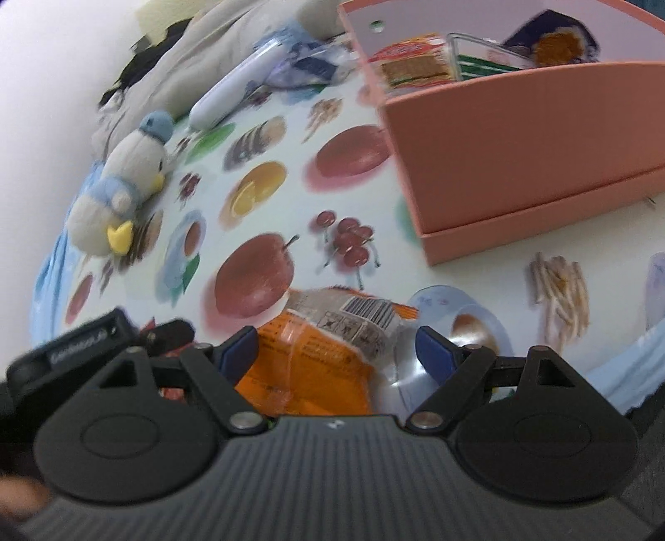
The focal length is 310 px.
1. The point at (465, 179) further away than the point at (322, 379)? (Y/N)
Y.
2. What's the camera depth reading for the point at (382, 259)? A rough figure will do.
22 centimetres.
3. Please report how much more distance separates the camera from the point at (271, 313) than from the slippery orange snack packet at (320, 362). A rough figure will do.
11 centimetres.
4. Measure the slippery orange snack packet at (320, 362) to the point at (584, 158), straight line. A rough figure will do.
17 centimetres.
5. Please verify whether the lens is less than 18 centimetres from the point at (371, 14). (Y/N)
N.
